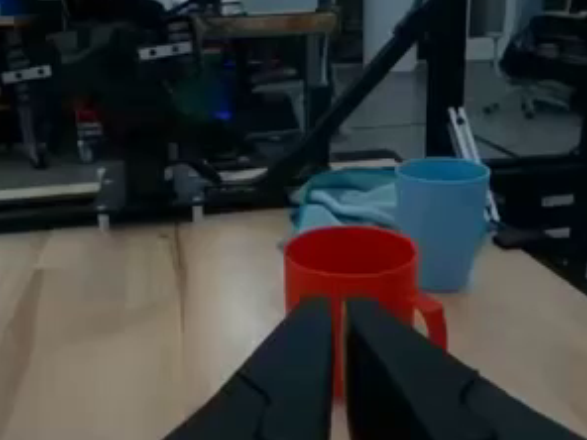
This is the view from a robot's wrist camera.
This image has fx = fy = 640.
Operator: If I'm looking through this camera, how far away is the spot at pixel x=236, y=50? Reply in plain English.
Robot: Along the camera's viewing axis, the spot at pixel x=236, y=50 is 2.64 m out.
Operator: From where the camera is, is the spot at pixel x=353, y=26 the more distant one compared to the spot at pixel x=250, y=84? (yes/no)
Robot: yes
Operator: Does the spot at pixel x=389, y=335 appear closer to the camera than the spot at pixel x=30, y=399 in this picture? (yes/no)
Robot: yes
